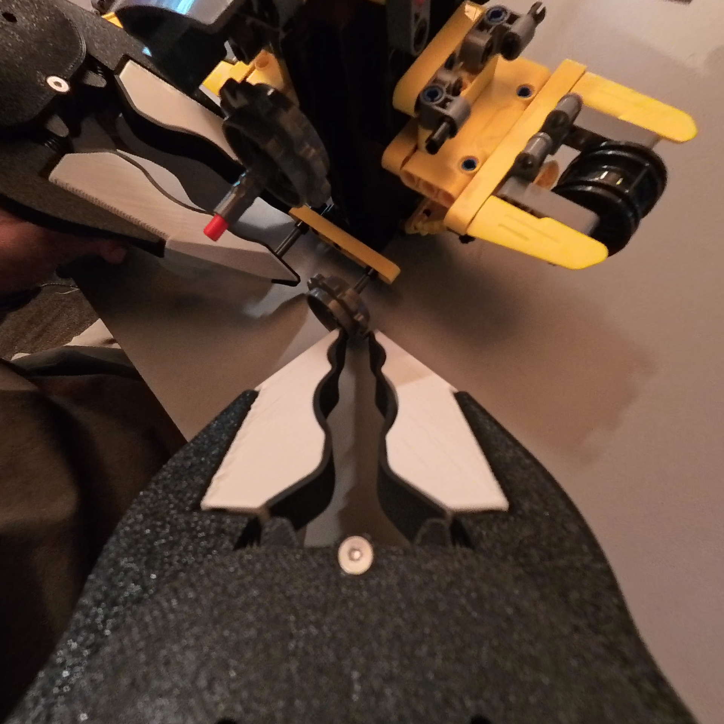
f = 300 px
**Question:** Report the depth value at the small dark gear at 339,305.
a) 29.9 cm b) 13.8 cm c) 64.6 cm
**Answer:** b

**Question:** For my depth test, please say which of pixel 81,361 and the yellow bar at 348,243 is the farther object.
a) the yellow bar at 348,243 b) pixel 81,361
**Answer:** b

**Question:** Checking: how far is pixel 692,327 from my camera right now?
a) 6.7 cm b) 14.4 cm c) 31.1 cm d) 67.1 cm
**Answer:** b

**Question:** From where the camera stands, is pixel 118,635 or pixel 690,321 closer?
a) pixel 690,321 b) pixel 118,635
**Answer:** b

